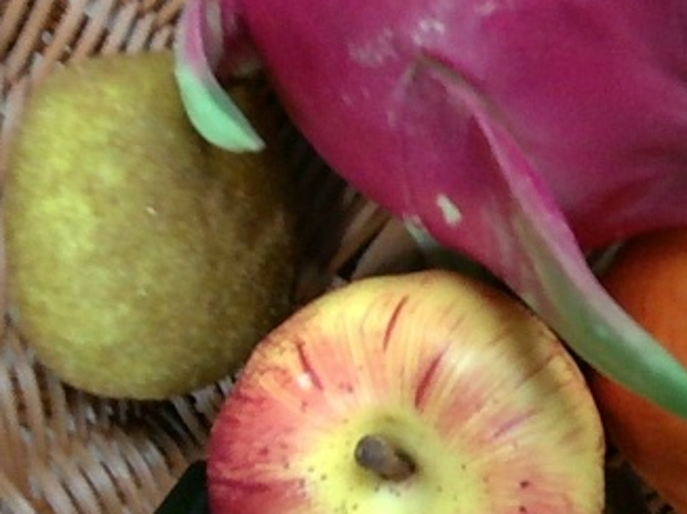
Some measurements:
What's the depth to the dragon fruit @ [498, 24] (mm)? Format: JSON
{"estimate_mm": 109}

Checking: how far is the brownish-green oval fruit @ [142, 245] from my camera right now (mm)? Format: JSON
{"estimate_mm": 147}

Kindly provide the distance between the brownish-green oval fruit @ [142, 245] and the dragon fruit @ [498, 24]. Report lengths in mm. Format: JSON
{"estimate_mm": 73}

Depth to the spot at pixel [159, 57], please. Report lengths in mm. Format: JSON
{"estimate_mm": 157}

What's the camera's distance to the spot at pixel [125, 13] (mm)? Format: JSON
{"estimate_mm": 187}

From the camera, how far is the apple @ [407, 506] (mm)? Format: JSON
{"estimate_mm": 127}

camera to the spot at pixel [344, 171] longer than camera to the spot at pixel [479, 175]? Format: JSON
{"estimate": true}

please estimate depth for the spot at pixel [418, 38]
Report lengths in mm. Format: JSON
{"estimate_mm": 112}

